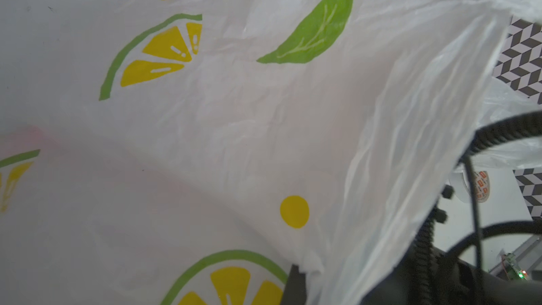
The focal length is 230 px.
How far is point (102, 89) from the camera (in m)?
0.135
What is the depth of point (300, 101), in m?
0.100
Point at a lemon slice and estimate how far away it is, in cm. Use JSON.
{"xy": [158, 55], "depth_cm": 12.9}
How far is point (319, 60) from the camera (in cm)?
10.3
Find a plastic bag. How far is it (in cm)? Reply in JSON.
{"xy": [260, 103], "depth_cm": 10.7}
